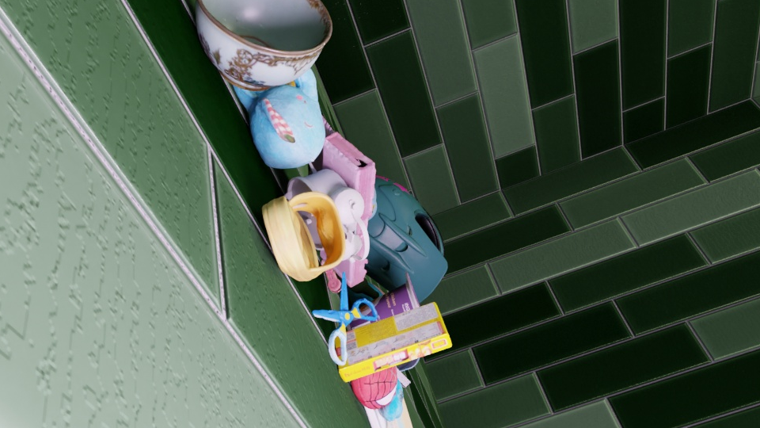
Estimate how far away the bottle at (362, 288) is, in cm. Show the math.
Edge pixels: (347, 291), (384, 291)
True size parallel to the image plane ≈ 6.3 cm
Apparent size = 384 - 347 = 37 px
Focal length ≈ 730 px
Depth = focal length * true size / apparent size = 730 * 6.3 / 37 = 124.3 cm
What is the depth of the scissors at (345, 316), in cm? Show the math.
Edge pixels: (373, 303), (328, 353)
True size parallel to the image plane ≈ 9.0 cm
Apparent size = sqrt((373 - 328)^2 + (353 - 303)^2) = 67 px
Depth = focal length * true size / apparent size = 730 * 9.0 / 67 = 98.1 cm
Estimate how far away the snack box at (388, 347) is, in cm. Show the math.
Edge pixels: (338, 369), (448, 333)
True size parallel to the image plane ≈ 15.7 cm
Apparent size = sqrt((448 - 338)^2 + (369 - 333)^2) = 116 px
Depth = focal length * true size / apparent size = 730 * 15.7 / 116 = 98.8 cm
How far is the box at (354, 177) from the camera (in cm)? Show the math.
Edge pixels: (335, 131), (351, 287)
True size parallel to the image plane ≈ 23.2 cm
Apparent size = sqrt((351 - 335)^2 + (287 - 131)^2) = 157 px
Depth = focal length * true size / apparent size = 730 * 23.2 / 157 = 107.9 cm
